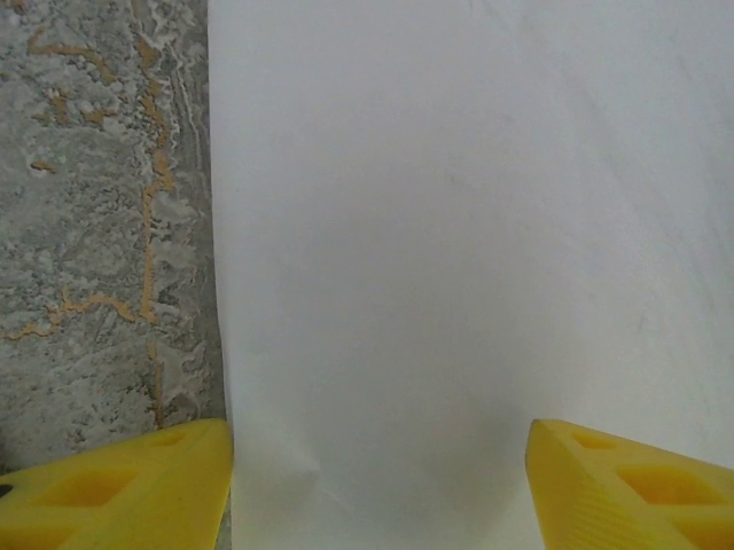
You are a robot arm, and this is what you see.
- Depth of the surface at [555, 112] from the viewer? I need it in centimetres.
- About 11.3 cm.
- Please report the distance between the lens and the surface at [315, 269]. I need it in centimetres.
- The depth is 9.8 cm.
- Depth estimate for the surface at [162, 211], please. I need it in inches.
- Close to 3.5 in.
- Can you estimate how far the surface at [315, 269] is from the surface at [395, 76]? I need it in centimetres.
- The distance is about 4.8 cm.
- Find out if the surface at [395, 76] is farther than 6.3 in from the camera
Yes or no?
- no
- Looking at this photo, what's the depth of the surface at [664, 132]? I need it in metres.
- It's 0.123 m away.
